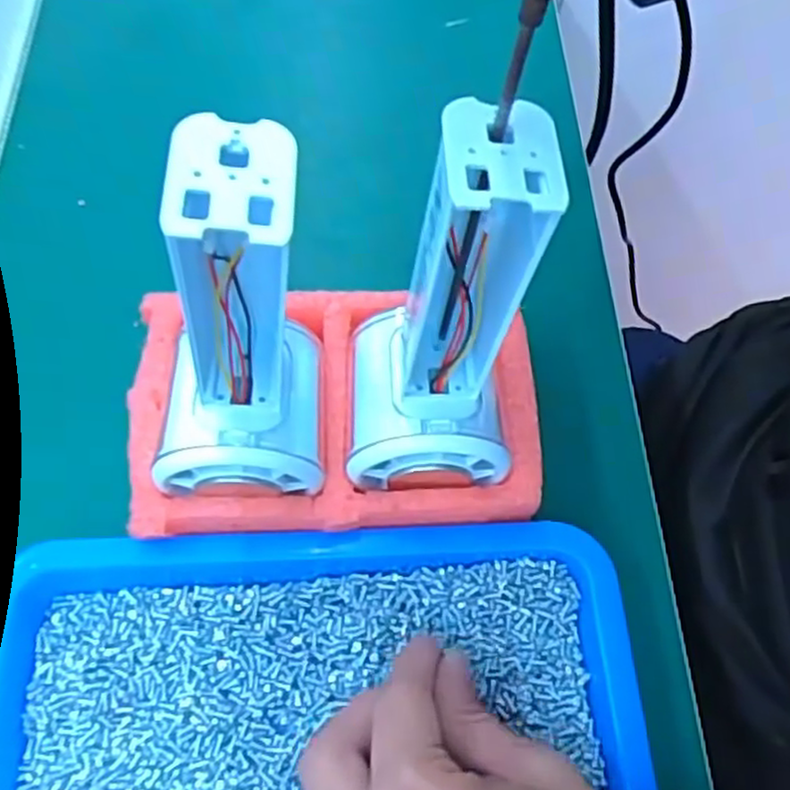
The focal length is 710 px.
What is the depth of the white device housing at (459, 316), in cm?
21.5
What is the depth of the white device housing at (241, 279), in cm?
19.7
